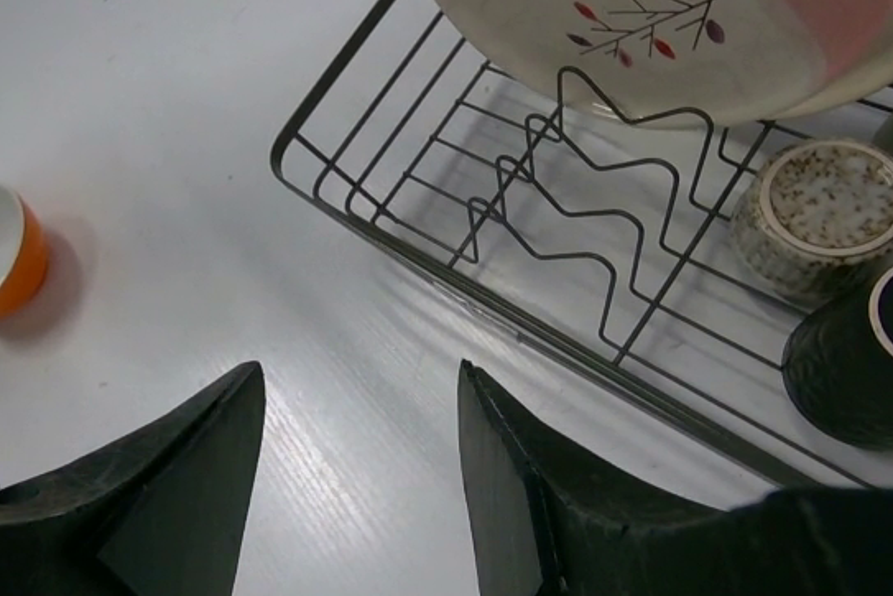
If the image were flipped vertically, which would be further left, the sprig drawing or the dark cup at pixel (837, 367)?
the sprig drawing

Which would be the incorrect pick if the instruction was 'take the one on the left in this view', the dark cup or the sprig drawing?
the dark cup

